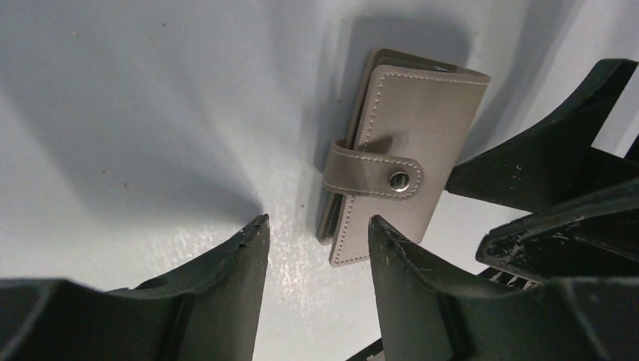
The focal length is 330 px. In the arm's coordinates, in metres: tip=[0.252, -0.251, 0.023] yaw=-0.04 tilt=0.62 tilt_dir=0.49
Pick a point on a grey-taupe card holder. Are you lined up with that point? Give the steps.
Grey-taupe card holder: pixel (391, 161)
Going straight down, the gripper lands at: (301, 204)
Gap right in the picture ≈ 0.036 m
Gap up in the picture ≈ 0.024 m
Picture right, in the arm's axes = (cos(yaw), sin(yaw)) = (cos(-0.04), sin(-0.04)) = (0.999, -0.040)
Picture up, in the arm's axes = (-sin(yaw), cos(yaw)) = (0.040, 0.999)
Move = gap right × picture right + gap up × picture up = 0.036 × (0.999, -0.040) + 0.024 × (0.040, 0.999) = (0.037, 0.023) m
New position = tip + move = (0.252, -0.251) + (0.037, 0.023) = (0.289, -0.228) m
Distance to move = √(0.037² + 0.023²) = 0.044 m
Lined up (within 0.02 m)? 0.044 ≥ 0.02, so no
